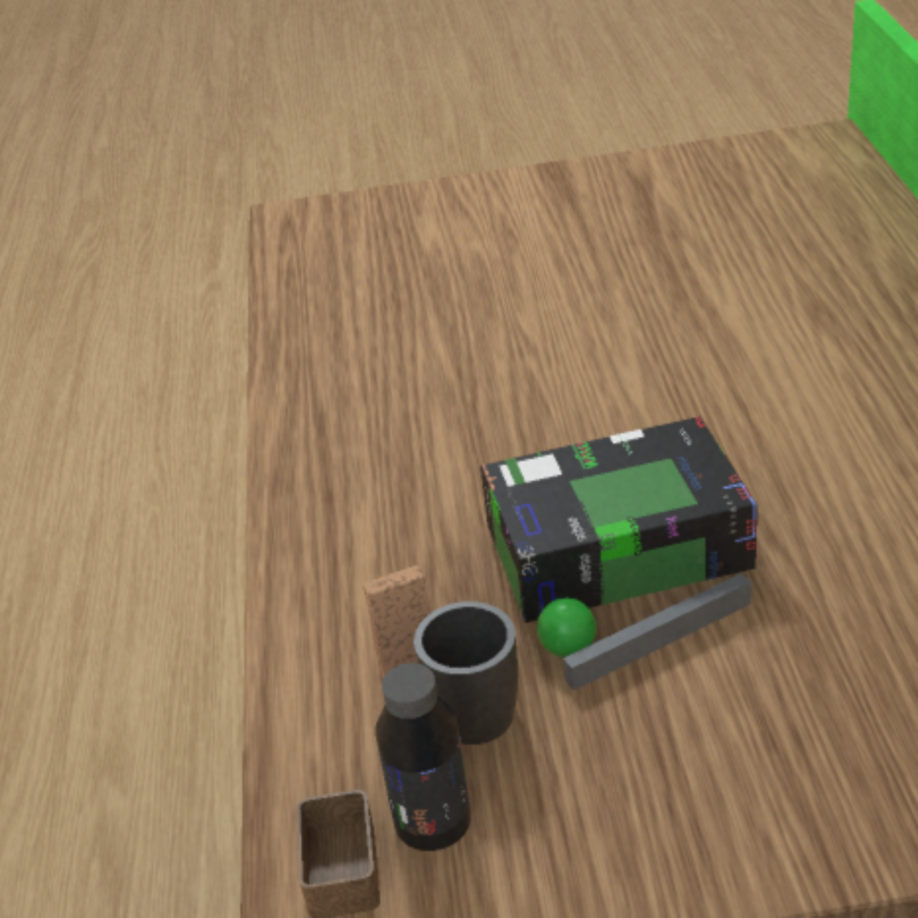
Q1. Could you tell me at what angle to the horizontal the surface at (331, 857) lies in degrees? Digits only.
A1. 0

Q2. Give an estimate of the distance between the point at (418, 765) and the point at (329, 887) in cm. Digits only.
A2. 8.5

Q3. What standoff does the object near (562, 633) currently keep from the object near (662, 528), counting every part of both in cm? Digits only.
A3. 1.3

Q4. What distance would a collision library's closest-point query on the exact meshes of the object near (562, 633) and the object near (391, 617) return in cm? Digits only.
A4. 7.0

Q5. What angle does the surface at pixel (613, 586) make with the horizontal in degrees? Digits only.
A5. 90

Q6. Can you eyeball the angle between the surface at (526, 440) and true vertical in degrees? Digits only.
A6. 90

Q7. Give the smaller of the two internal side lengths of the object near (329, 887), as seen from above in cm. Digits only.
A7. 3.9

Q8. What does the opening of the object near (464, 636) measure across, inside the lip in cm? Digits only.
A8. 5.4

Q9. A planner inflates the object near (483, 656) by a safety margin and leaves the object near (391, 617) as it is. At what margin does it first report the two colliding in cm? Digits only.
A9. 2.0

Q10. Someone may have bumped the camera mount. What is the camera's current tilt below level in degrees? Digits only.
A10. 37

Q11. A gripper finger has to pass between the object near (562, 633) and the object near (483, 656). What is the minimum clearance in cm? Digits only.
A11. 3.5

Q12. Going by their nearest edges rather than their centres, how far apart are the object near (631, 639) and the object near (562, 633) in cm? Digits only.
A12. 0.4

